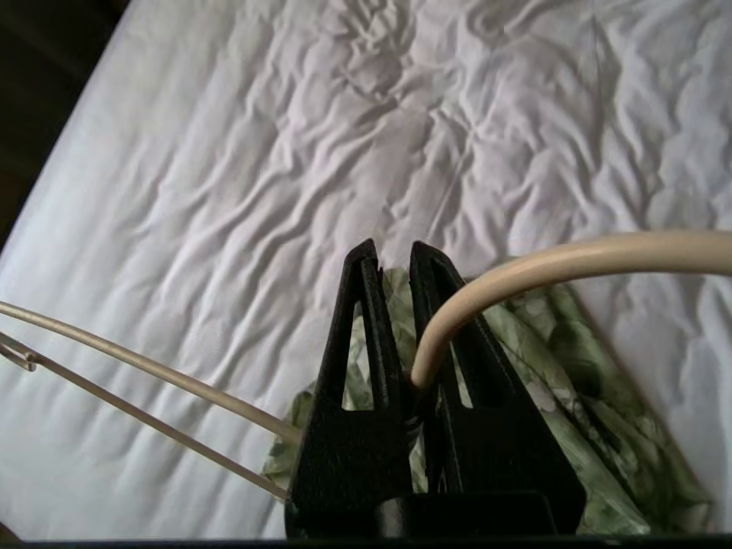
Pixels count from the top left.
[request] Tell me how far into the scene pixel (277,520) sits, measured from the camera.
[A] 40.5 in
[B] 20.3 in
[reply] B
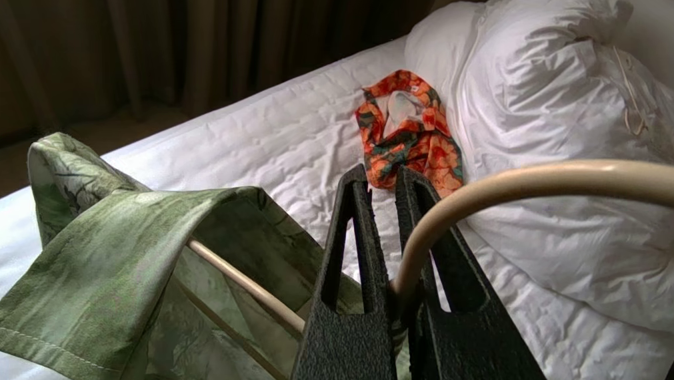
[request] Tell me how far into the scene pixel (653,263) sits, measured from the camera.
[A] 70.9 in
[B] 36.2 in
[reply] B
